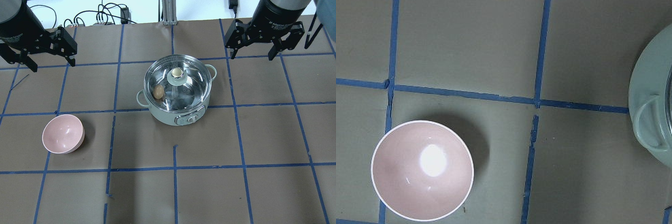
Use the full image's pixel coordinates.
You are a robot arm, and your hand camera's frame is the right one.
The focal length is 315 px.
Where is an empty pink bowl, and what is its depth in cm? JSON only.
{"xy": [422, 169], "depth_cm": 51.8}
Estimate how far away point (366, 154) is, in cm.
52.5
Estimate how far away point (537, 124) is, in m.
0.518
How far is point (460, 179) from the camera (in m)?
0.499
